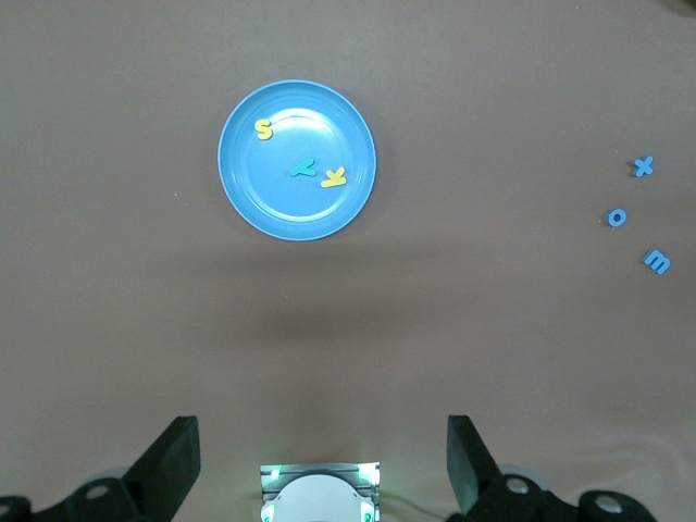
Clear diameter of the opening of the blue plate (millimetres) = 186 millimeters
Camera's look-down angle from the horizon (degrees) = 74°
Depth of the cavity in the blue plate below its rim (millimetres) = 17 millimeters
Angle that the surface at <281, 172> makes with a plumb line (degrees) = 88°
